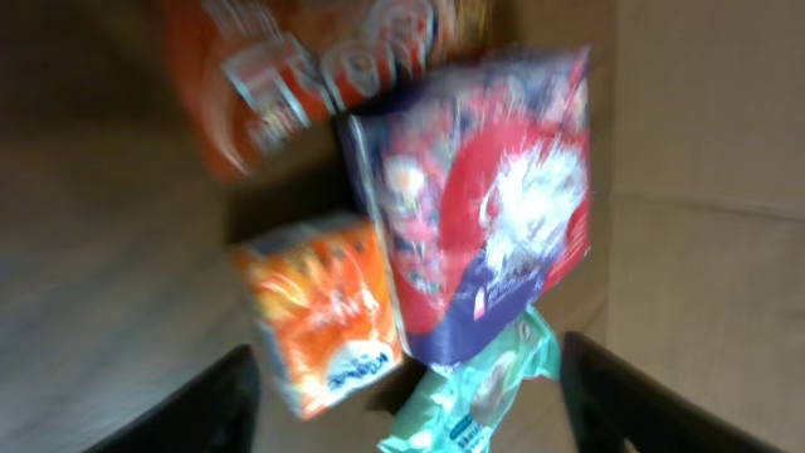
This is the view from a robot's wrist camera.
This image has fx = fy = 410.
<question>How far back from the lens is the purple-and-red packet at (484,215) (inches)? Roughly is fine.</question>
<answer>Approximately 6 in.</answer>
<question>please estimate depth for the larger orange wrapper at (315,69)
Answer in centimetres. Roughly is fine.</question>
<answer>Approximately 12 cm.</answer>
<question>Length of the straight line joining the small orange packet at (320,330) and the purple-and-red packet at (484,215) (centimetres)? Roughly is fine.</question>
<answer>Approximately 8 cm.</answer>
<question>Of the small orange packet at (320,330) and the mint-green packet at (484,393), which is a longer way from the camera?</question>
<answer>The mint-green packet.</answer>
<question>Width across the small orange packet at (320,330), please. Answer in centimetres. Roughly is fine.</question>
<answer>Approximately 5 cm.</answer>
